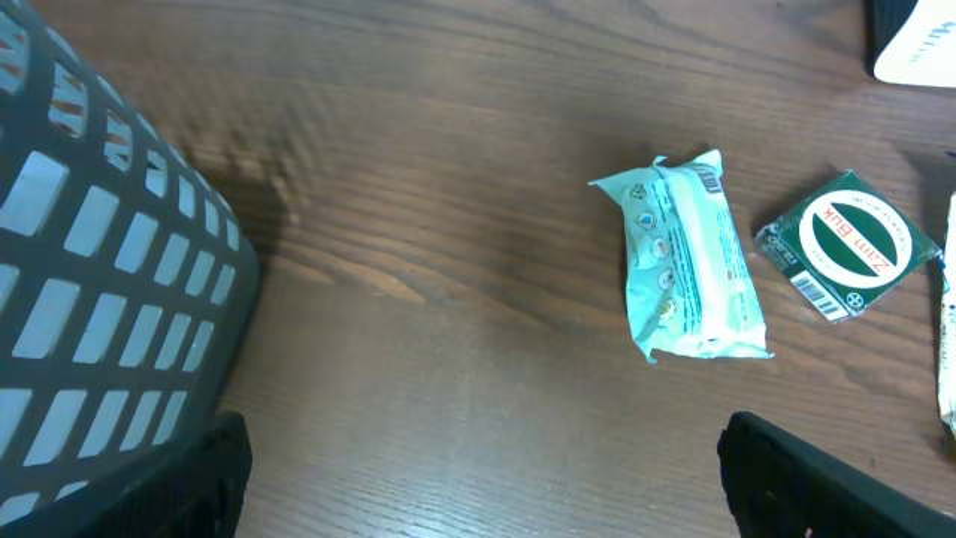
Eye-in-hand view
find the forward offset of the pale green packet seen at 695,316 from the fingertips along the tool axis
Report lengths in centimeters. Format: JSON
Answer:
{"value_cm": 14.2}
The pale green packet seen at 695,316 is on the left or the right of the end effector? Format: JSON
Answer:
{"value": "right"}
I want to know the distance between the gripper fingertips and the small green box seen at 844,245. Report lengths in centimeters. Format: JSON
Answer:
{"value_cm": 26.1}
